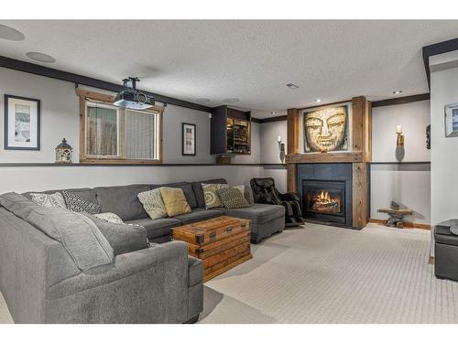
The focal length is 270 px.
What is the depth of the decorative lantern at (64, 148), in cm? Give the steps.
Edges: (63, 137), (63, 163)
True size: about 34.0 cm
Apparent size = 163 - 137 = 26 px
Depth = focal length * true size / apparent size = 270 * 34.0 / 26 = 353.1 cm
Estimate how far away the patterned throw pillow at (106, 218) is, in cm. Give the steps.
Edges: (92, 214), (124, 223)
True size: about 35.3 cm
Apparent size = sqrt((124 - 92)^2 + (223 - 214)^2) = 33 px
Depth = focal length * true size / apparent size = 270 * 35.3 / 33 = 288.8 cm
